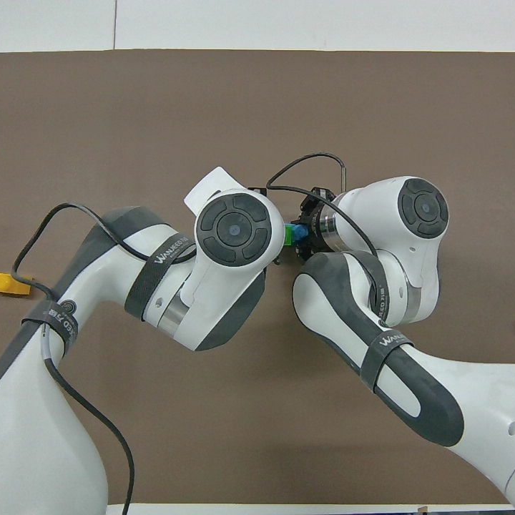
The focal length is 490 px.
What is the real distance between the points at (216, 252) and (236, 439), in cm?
48.6
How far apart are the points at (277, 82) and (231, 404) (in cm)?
57.5
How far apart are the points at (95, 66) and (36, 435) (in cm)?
74.7
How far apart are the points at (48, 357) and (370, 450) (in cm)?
56.8
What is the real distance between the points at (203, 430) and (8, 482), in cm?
50.6
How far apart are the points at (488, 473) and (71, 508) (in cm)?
33.0
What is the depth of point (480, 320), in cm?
84.8
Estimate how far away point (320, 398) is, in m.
0.834
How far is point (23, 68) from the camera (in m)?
0.908
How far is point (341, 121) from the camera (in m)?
0.886
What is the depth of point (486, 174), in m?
0.876
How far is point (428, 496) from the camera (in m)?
0.813
